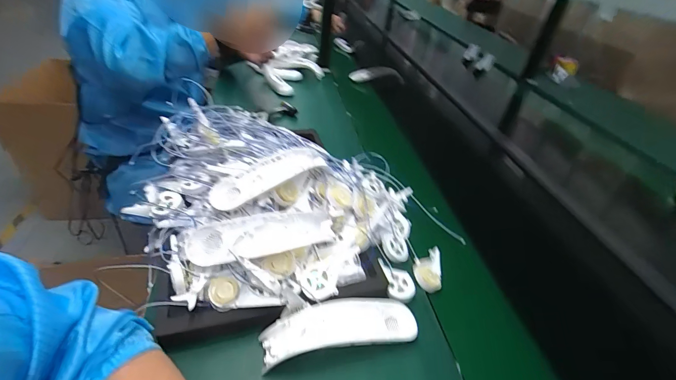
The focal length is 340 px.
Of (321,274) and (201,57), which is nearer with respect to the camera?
(321,274)

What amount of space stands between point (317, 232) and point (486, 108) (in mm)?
1455

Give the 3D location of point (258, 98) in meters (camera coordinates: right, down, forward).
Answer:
(-0.262, -0.304, 1.124)

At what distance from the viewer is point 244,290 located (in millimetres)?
433

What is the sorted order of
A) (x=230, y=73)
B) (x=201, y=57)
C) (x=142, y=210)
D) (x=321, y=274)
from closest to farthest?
(x=321, y=274)
(x=142, y=210)
(x=201, y=57)
(x=230, y=73)

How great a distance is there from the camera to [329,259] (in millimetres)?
461

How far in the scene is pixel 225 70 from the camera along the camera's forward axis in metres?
1.146

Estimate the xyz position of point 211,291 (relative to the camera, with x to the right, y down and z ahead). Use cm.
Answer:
(-15.5, 12.5, 41.8)

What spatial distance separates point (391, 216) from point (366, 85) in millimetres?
776

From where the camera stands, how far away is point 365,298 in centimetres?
44.3

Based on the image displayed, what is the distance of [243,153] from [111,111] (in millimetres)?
492

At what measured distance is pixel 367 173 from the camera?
1.927 feet

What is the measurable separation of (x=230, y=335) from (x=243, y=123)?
0.362m

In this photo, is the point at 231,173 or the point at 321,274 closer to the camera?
the point at 321,274

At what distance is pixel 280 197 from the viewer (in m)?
0.508

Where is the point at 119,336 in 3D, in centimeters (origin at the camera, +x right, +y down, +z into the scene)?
(-19.0, 12.8, 29.5)

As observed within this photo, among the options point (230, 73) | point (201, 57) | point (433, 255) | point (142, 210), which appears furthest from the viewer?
point (230, 73)

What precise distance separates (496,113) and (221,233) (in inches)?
60.90

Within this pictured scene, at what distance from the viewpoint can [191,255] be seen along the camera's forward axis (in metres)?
0.426

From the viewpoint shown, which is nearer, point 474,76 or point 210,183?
point 210,183

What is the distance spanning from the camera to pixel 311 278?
0.440 meters

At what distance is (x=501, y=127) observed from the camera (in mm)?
1617

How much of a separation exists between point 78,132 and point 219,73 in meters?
0.474
